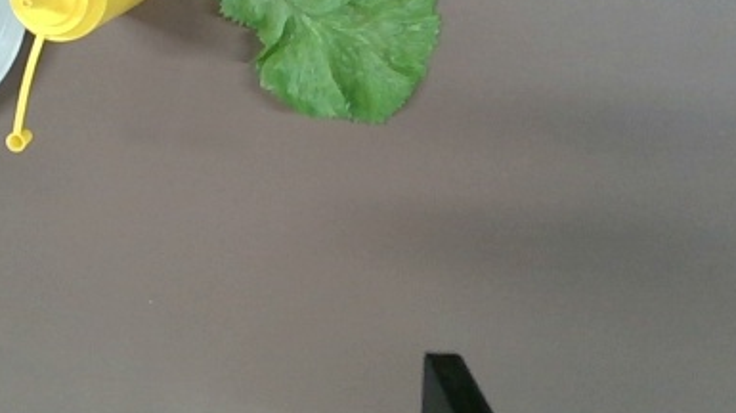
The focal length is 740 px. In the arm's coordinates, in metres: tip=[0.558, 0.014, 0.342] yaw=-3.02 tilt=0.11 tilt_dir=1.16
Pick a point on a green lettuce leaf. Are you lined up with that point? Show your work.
Green lettuce leaf: at (346, 29)
Going straight down, the gripper lands at: (267, 87)
Offset right in the picture ≈ 0.051 m
Offset up in the picture ≈ 0.036 m
Picture right, in the arm's axes = (cos(yaw), sin(yaw)) = (cos(-3.02), sin(-3.02)) = (-0.993, -0.121)
Picture up, in the arm's axes = (-sin(yaw), cos(yaw)) = (0.121, -0.993)
Move = offset right * picture right + offset up * picture up = 0.051 * (-0.993, -0.121) + 0.036 * (0.121, -0.993) = (-0.046, -0.042) m
New position = tip + move = (0.558, 0.014) + (-0.046, -0.042) = (0.512, -0.028) m
Length of the move = sqrt((-0.046)^2 + (-0.042)^2) = 0.062 m
Lined up (within 0.02 m)? 0.062 >= 0.02, so no
